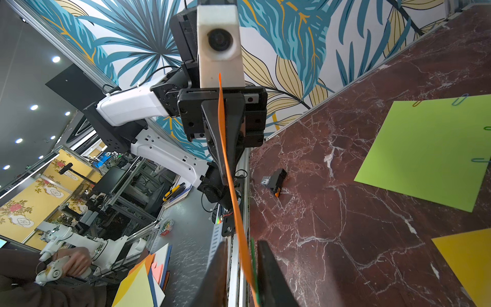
depth from camera for the lime green document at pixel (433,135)
1: 14.8 cm
2: 30.9 cm
3: 7.1 cm
4: 64.2 cm

2

Find the left/right offset of the lime green document relative to the tips of the gripper.
1: 34.3 cm to the left
2: 34.3 cm to the right

2

